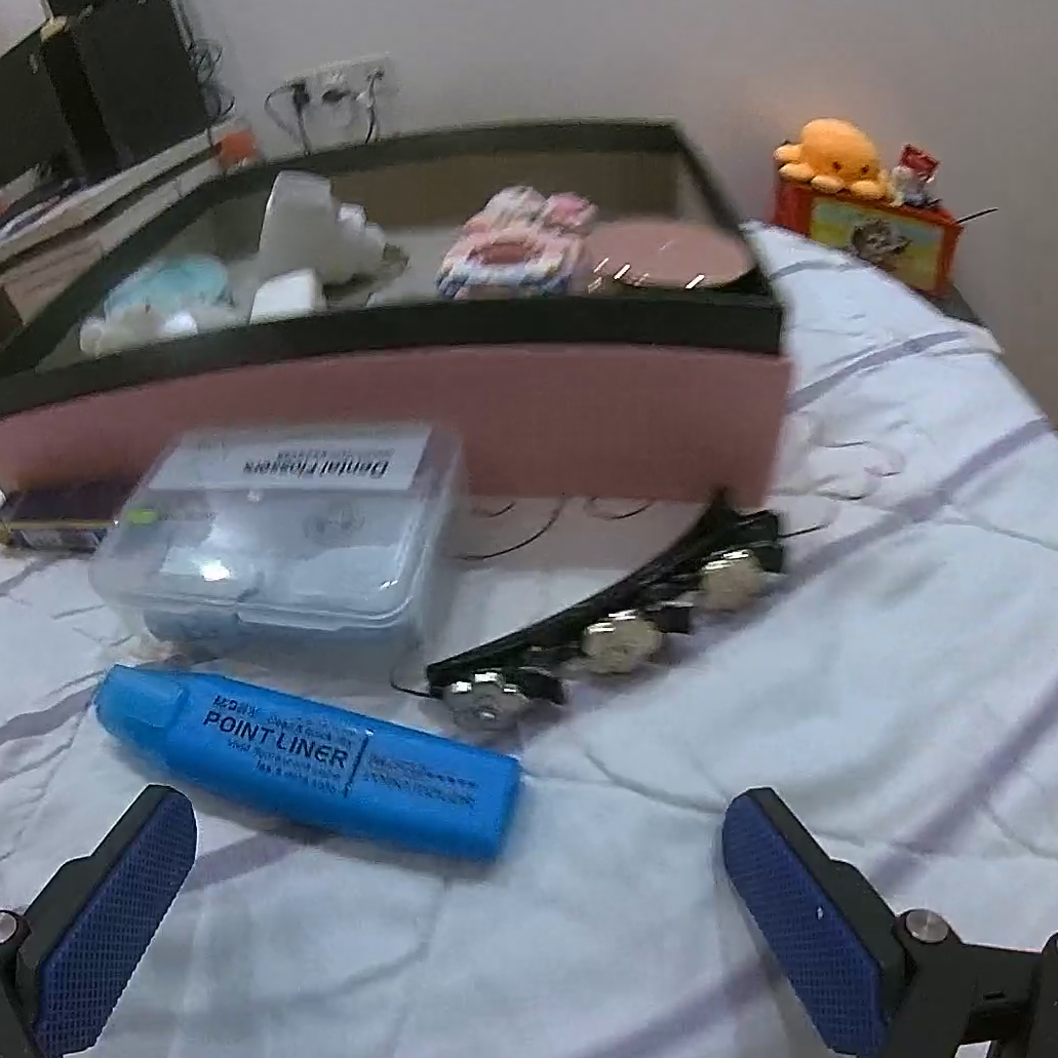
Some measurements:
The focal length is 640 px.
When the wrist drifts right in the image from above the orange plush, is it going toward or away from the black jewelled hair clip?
away from

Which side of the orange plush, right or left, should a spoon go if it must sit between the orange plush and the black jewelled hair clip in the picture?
left

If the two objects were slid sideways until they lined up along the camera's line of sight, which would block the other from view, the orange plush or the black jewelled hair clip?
the black jewelled hair clip

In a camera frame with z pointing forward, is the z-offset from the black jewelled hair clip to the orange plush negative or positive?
positive

